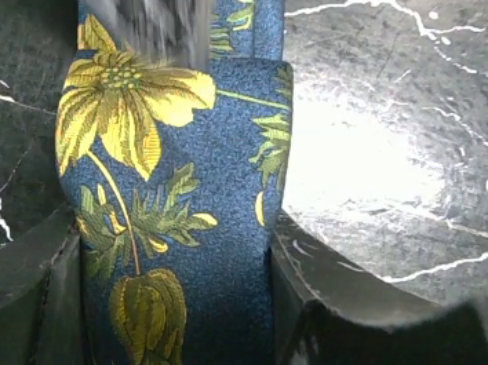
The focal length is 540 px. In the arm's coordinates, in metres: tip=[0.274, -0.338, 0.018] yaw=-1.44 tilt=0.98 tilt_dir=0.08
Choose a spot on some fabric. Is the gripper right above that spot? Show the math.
Fabric: at (173, 154)
Spot straight below the gripper: (181, 198)
Error right in the image ≈ -0.005 m
Error up in the image ≈ 0.009 m
Image right, in the arm's axes = (cos(yaw), sin(yaw)) = (cos(-1.44), sin(-1.44)) = (0.130, -0.991)
Image up, in the arm's axes = (-sin(yaw), cos(yaw)) = (0.991, 0.130)
Move = error right * image right + error up * image up = -0.005 * (0.130, -0.991) + 0.009 * (0.991, 0.130) = (0.008, 0.006) m
New position = tip + move = (0.274, -0.338) + (0.008, 0.006) = (0.282, -0.332) m
Length of the move = sqrt(0.008^2 + 0.006^2) = 0.010 m
Lined up (within 0.02 m)? 0.010 < 0.02, so yes
